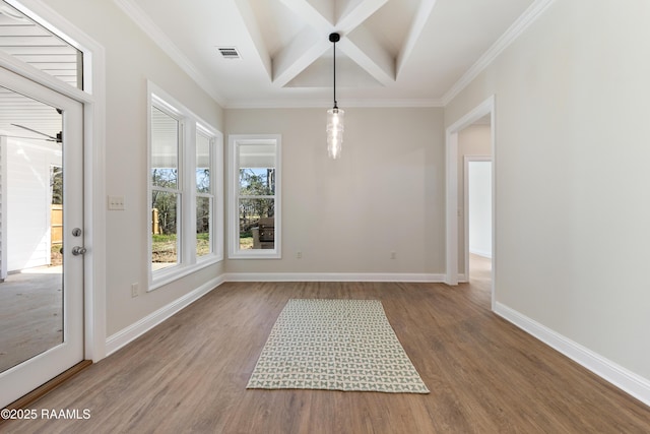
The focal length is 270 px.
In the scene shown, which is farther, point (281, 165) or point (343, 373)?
point (281, 165)

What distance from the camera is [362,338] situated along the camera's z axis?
2400 millimetres

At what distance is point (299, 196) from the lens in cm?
447

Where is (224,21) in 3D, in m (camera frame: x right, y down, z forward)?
(-0.96, -1.87, 2.57)

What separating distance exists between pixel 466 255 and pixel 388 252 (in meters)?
1.34

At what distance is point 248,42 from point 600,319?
3.91 metres

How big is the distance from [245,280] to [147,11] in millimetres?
3591

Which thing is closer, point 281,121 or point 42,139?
point 42,139

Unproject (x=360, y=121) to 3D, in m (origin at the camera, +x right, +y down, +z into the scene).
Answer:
(0.58, -1.58, 4.45)

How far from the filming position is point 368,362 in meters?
2.02

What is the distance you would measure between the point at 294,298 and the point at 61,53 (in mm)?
3162

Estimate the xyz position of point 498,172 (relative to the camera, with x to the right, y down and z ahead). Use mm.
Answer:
(1941, -501, 3004)

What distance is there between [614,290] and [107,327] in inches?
145

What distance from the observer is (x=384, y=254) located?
446cm

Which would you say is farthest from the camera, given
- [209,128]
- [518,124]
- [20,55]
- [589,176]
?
[209,128]

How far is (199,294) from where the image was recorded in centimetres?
365

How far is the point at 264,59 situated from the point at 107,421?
3.62 meters

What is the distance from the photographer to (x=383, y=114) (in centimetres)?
446

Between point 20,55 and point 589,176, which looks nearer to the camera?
point 20,55

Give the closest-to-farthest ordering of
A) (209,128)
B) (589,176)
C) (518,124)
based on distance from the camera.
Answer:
(589,176), (518,124), (209,128)

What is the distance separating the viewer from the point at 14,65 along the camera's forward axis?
1534 millimetres

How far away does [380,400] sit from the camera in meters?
1.62

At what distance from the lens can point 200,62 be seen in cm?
328
